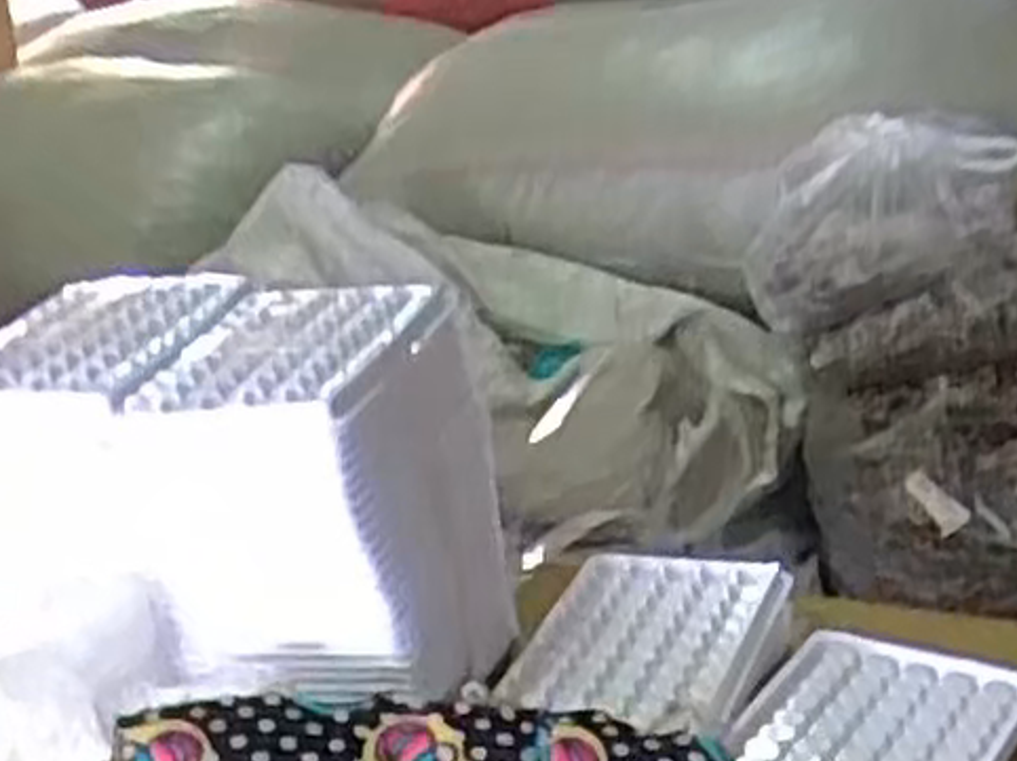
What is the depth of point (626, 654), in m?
0.61
